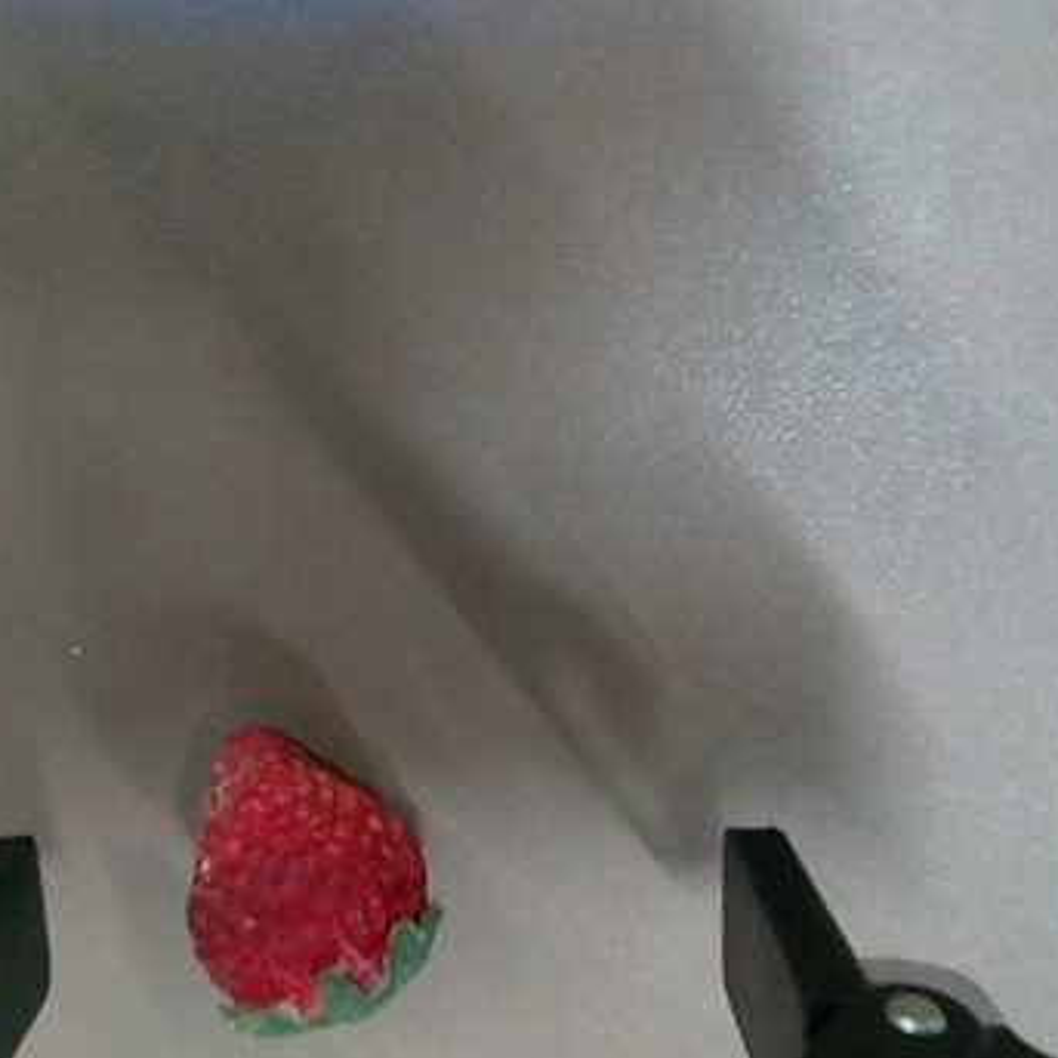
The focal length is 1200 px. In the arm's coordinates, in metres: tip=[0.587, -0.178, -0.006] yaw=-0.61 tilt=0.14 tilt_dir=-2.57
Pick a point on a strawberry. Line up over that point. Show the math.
Strawberry: pixel (316, 914)
Going straight down, the gripper lands at: (385, 929)
Offset right in the image ≈ -0.003 m
Offset up in the image ≈ 0.024 m
Image right, in the arm's axes = (cos(yaw), sin(yaw)) = (cos(-0.61), sin(-0.61)) = (0.820, -0.573)
Image up, in the arm's axes = (-sin(yaw), cos(yaw)) = (0.573, 0.820)
Move = offset right × image right + offset up × image up = -0.003 × (0.820, -0.573) + 0.024 × (0.573, 0.820) = (0.011, 0.021) m
Goal = tip + move = (0.587, -0.178) + (0.011, 0.021) = (0.598, -0.157) m
Length of the move = √(0.011² + 0.021²) = 0.024 m
Lined up already (within 0.02 m)? 0.024 ≥ 0.02, so no
